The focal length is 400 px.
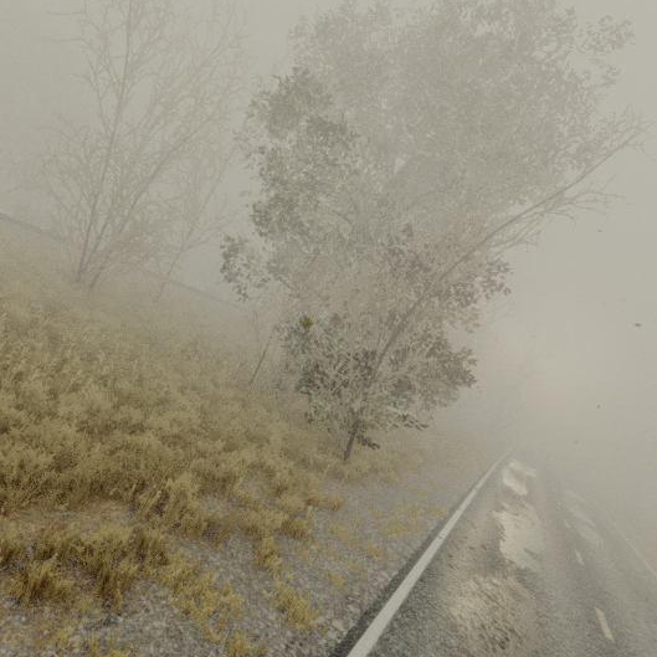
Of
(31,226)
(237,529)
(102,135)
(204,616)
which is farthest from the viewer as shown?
(31,226)

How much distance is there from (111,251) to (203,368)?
26.7ft

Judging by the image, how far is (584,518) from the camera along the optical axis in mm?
21647

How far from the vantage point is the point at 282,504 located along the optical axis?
694cm

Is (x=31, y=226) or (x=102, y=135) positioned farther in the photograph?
(x=31, y=226)

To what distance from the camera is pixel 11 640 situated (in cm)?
349

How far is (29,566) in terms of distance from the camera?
3957mm

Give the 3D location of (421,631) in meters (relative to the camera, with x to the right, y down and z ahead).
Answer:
(1.35, 4.37, 5.95)

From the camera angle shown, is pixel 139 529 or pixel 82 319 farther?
pixel 82 319

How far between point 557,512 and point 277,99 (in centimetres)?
2144

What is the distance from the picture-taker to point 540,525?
50.2 ft

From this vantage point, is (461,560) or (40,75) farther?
(40,75)

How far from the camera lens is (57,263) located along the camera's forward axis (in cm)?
1878

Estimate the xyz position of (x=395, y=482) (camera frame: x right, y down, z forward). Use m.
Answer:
(2.06, 4.73, 12.49)

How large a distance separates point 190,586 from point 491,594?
6138 millimetres

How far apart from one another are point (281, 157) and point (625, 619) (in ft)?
49.7

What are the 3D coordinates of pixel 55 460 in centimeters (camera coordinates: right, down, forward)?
(-389, 186, 573)

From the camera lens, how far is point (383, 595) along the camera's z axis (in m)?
6.55

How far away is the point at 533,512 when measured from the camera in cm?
1701

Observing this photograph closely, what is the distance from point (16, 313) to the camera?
9.74 metres

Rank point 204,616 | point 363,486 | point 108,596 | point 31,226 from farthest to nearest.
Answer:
point 31,226, point 363,486, point 204,616, point 108,596
